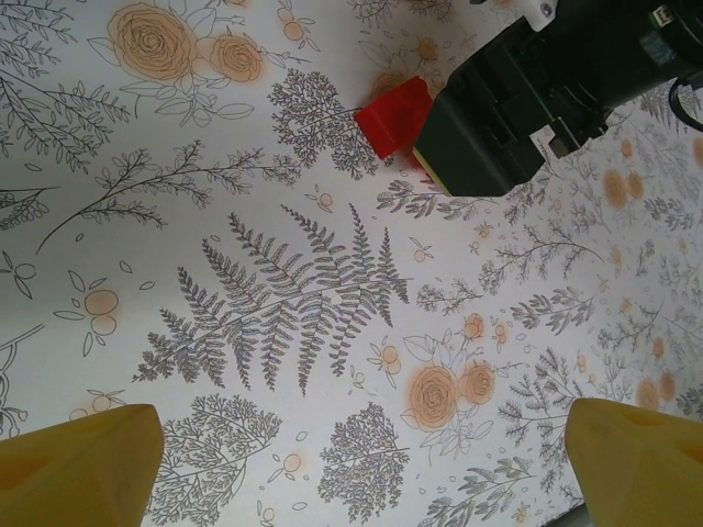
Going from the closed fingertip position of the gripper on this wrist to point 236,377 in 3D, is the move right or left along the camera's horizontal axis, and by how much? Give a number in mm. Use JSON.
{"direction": "left", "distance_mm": 61}

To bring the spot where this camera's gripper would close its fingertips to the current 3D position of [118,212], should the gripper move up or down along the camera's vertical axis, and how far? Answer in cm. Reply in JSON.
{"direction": "up", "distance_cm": 5.8}

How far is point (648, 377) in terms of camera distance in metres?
0.404

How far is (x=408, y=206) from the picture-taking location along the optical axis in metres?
0.280

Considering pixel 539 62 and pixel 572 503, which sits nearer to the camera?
pixel 539 62

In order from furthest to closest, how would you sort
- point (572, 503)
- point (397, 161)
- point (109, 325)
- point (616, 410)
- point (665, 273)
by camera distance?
point (665, 273) > point (572, 503) > point (397, 161) > point (109, 325) > point (616, 410)

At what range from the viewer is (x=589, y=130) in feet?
0.645

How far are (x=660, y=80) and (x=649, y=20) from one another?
2.7 centimetres

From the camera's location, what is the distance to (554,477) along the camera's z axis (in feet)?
1.051

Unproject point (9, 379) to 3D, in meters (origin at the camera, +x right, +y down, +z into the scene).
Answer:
(-0.137, 0.046, 0.168)

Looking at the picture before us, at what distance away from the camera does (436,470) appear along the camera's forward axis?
0.266m

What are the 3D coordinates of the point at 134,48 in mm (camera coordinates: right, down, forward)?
(-107, -104, 205)

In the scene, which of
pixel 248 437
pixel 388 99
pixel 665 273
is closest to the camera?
pixel 248 437

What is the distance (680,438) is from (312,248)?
0.191 meters

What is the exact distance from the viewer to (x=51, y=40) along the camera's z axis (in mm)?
188

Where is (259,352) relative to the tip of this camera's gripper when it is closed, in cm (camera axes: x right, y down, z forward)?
(-5.1, 1.1, 12.6)

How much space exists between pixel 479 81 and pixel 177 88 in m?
0.148

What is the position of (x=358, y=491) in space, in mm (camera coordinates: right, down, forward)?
(2, 127, 238)

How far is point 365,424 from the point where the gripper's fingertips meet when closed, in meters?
0.162

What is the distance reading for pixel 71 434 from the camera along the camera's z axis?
0.076 m

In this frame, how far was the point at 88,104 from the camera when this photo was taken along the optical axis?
0.632 feet

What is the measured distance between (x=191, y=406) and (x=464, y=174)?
0.178m

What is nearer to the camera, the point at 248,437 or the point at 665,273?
the point at 248,437

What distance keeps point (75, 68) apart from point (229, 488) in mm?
207

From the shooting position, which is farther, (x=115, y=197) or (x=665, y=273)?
(x=665, y=273)

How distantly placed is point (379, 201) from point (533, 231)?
0.148m

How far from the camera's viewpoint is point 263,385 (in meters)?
0.218
